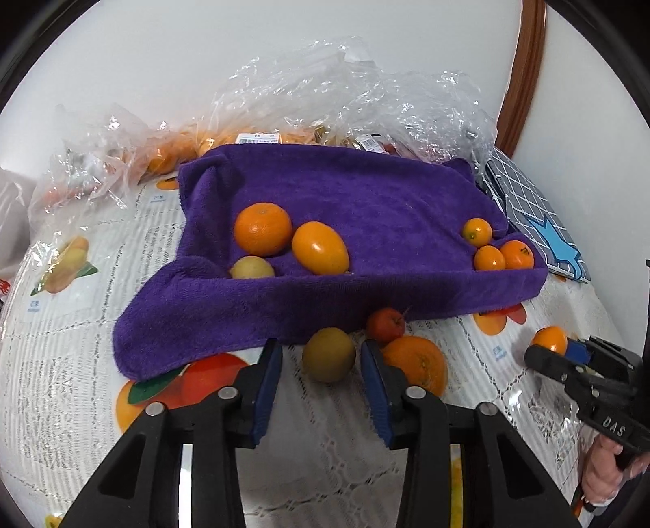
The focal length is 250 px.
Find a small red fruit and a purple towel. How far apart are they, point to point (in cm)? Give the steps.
Small red fruit: pixel (386, 325), depth ≈ 13.2 cm
Purple towel: pixel (366, 211), depth ≈ 23.5 cm
Gap in the image plane ≈ 9.2 cm
Depth gap = 23.5 − 13.2 = 10.3 cm
Total distance = √(gap in the image plane² + depth gap²) = √(9.2² + 10.3²) = 13.8 cm
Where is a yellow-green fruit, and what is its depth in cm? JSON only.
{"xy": [328, 355], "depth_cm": 11.4}
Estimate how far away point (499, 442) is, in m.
0.05
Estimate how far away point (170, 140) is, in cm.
25.0
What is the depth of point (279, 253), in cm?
17.5
